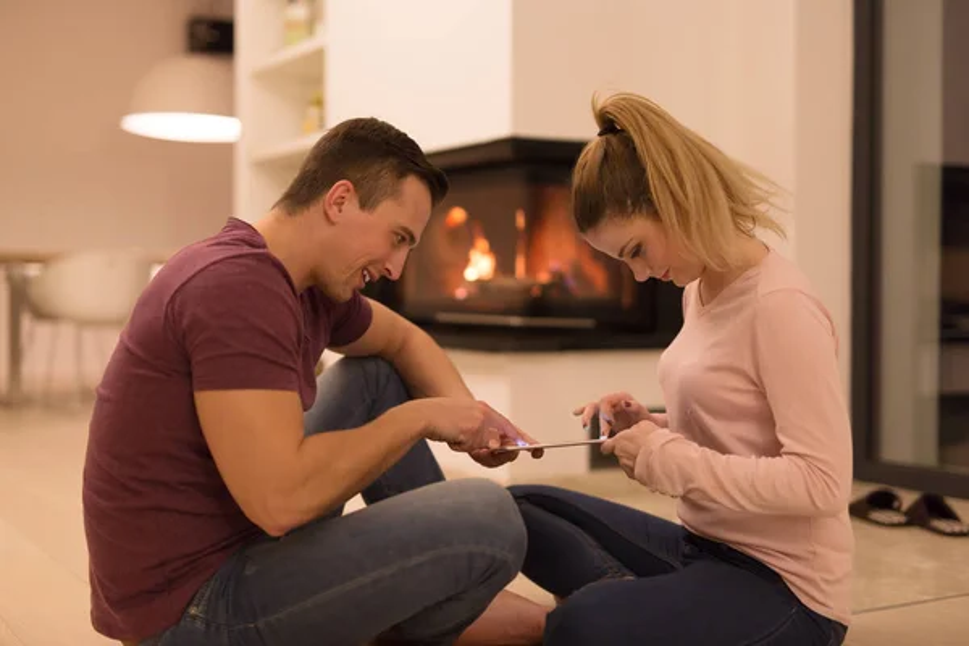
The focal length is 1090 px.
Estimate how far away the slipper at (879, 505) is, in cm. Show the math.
Edges: (849, 511), (906, 511)
True size parallel to the image plane ≈ 13.5 cm
Size in the image = 906 - 849 = 57 px
Depth = focal length × true size / size in the image = 1090 × 13.5 / 57 = 258.2 cm
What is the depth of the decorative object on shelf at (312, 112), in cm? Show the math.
Edges: (315, 92), (315, 132)
True size parallel to the image plane ≈ 16.4 cm
Size in the image = 132 - 92 = 40 px
Depth = focal length × true size / size in the image = 1090 × 16.4 / 40 = 446.9 cm
